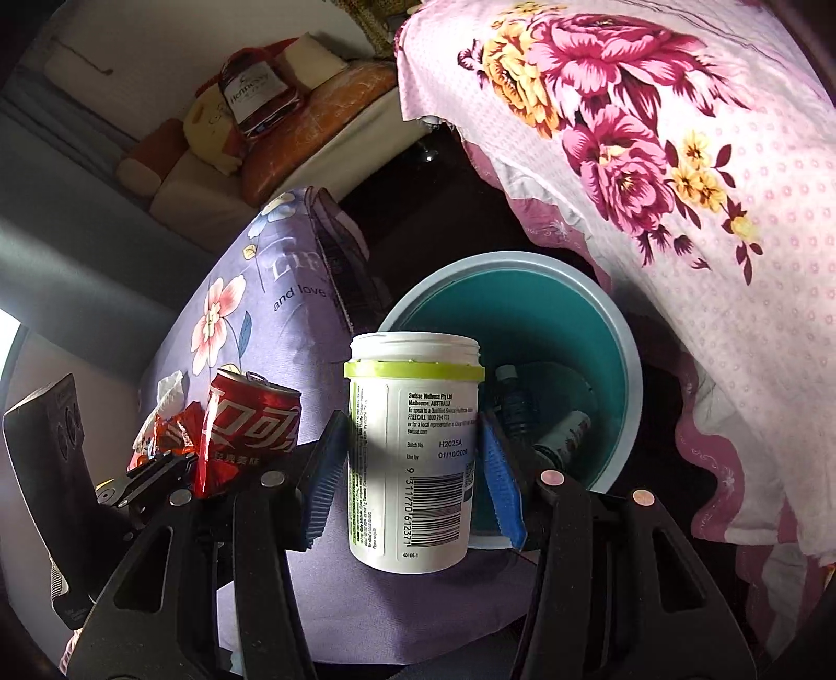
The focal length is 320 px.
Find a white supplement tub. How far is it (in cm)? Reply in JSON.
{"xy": [413, 461], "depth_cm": 9.9}
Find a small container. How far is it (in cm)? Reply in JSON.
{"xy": [567, 434], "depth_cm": 34.0}
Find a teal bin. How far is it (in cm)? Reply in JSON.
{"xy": [611, 324], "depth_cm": 19.6}
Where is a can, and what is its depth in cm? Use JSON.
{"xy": [251, 424], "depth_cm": 14.9}
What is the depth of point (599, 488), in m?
0.164
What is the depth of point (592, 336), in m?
0.253
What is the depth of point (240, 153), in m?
1.010
